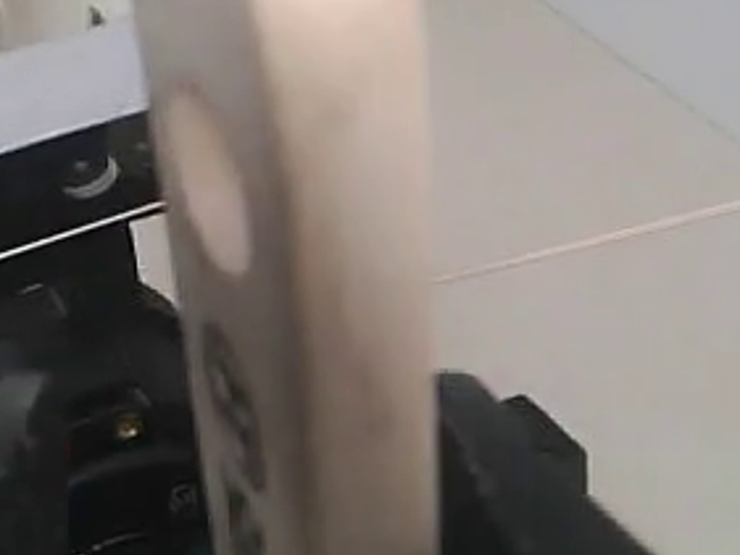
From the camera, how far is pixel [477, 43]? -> 113.3 centimeters
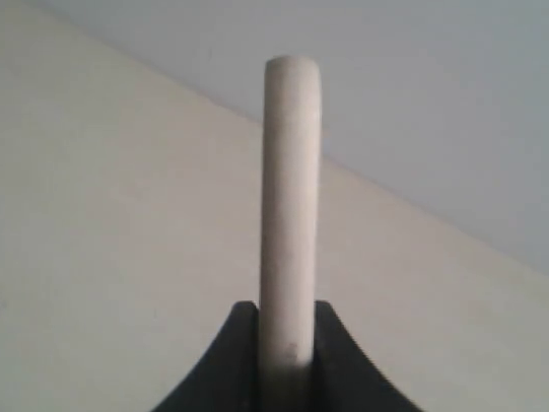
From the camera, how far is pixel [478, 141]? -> 42.8 centimeters
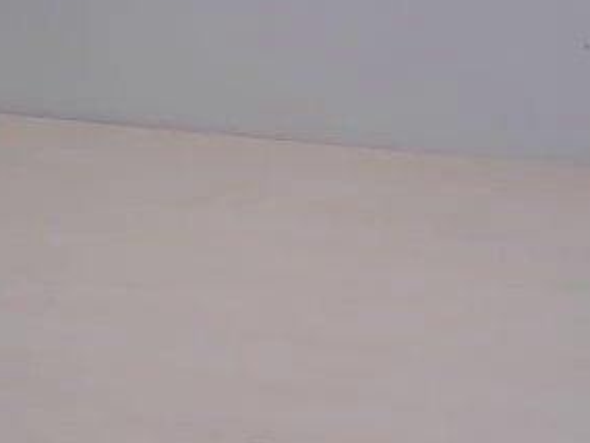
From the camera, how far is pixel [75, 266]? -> 53.2 centimeters
